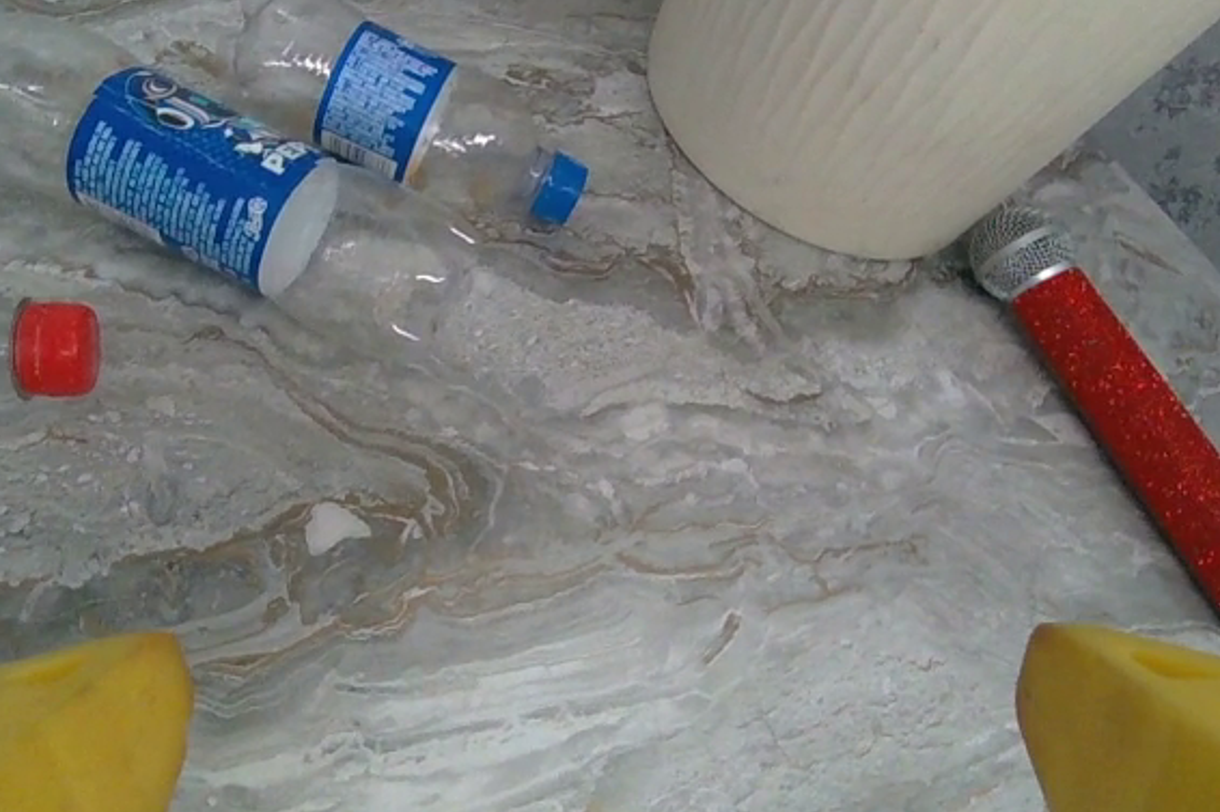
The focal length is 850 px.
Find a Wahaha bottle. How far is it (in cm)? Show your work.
Location: (326, 76)
Endpoints: (242, 30), (576, 202)
Size in pixels = √((576 − 242)² + (202 − 30)²) = 376 px
True size ≈ 15.5 cm
Depth = focal length × true size / size in pixels = 850 × 15.5 / 376 = 35.0 cm
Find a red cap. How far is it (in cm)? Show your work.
Location: (57, 352)
Endpoints: (56, 302), (56, 395)
Size in pixels = 395 − 302 = 93 px
True size ≈ 2.9 cm
Depth = focal length × true size / size in pixels = 850 × 2.9 / 93 = 26.5 cm
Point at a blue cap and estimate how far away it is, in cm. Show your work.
Location: (565, 179)
Endpoints: (543, 220), (576, 159)
Size in pixels = √((576 − 543)² + (220 − 159)²) = 69 px
True size ≈ 3.0 cm
Depth = focal length × true size / size in pixels = 850 × 3.0 / 69 = 37.0 cm
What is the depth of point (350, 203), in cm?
30.2
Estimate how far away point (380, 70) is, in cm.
34.0
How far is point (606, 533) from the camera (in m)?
0.33
